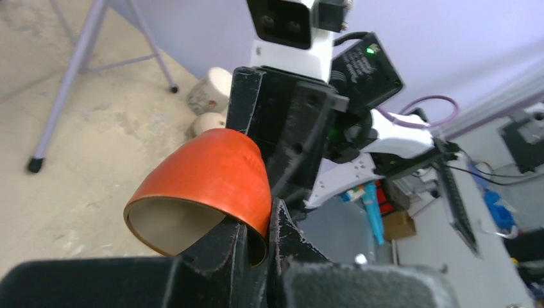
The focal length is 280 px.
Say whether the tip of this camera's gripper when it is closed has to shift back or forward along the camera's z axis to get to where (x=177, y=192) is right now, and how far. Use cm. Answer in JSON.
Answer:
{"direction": "back", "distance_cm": 4.9}

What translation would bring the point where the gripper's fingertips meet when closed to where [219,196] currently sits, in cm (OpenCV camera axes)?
(-1.3, -1.0, -4.8)

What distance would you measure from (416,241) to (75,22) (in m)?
2.815

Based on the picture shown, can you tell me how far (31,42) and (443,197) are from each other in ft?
3.557

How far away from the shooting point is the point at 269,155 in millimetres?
205

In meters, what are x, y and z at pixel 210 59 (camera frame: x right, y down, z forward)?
(-0.194, -0.284, 0.806)

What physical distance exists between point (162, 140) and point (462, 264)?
2.538 m

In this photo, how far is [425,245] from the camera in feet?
8.091

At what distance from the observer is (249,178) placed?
115 millimetres

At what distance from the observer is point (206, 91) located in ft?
2.311

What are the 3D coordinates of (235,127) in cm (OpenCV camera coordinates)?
(-2.7, -2.0, 18.6)

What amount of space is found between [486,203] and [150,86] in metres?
3.006

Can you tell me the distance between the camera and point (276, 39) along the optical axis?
187 millimetres

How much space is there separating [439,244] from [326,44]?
275.9 centimetres

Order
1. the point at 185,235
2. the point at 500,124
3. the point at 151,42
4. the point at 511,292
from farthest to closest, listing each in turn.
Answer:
the point at 511,292 → the point at 500,124 → the point at 151,42 → the point at 185,235

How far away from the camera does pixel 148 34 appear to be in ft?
1.804

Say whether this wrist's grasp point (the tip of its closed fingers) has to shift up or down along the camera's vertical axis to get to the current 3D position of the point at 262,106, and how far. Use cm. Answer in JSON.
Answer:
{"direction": "up", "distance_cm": 6.0}

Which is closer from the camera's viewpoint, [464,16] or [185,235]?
[185,235]

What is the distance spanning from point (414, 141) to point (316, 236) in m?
0.518

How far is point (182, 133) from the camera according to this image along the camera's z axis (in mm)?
693

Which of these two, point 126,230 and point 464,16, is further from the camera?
point 464,16

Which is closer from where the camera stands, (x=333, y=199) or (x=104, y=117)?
(x=104, y=117)

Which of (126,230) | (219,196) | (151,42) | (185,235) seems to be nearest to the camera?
(219,196)

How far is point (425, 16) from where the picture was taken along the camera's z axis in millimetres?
648

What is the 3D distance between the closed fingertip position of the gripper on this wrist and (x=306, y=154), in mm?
46

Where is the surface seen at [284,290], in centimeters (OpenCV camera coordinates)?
(0.1, 1.6, 3.2)

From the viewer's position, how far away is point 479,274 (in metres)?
2.109
